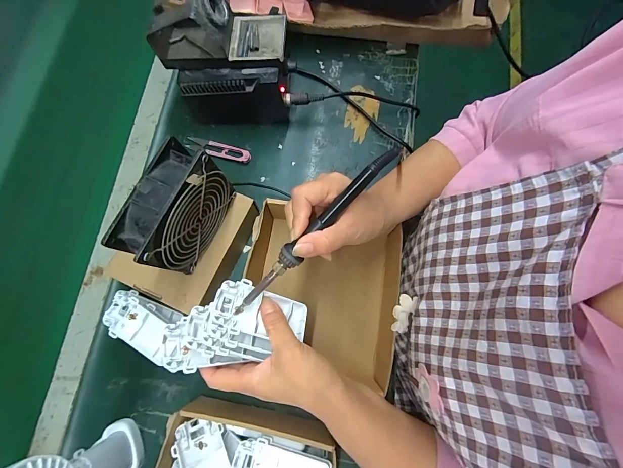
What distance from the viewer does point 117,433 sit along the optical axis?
36.8 cm

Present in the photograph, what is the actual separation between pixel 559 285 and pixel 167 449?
0.386m

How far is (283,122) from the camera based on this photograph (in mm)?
489

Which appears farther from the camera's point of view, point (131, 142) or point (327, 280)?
point (131, 142)

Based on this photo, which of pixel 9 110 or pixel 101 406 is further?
pixel 9 110

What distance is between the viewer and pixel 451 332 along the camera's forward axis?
262 millimetres

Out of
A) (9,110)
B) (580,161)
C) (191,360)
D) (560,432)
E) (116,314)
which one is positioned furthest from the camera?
(9,110)

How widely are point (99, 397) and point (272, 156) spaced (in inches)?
15.71

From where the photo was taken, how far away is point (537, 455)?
189 mm

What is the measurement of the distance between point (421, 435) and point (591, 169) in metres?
0.280

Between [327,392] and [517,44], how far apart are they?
177.6 centimetres

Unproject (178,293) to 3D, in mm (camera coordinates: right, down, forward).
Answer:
(-161, 72, 375)

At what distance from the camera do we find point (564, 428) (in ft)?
0.589

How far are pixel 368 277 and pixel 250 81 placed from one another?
12.04 inches

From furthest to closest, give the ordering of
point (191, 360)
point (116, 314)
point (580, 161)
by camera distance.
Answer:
point (116, 314), point (191, 360), point (580, 161)

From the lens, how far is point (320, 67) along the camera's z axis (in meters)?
0.515

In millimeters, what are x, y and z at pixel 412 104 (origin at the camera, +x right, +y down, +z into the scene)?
(163, -209, 504)

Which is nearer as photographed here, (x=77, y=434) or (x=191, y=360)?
(x=191, y=360)

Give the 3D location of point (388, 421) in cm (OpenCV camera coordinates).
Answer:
(7.5, 18.3, 30.4)

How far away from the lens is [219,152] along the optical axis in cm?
47.8

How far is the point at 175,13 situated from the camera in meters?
0.349

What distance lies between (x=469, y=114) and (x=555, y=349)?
0.942ft

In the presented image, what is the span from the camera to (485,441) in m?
0.217
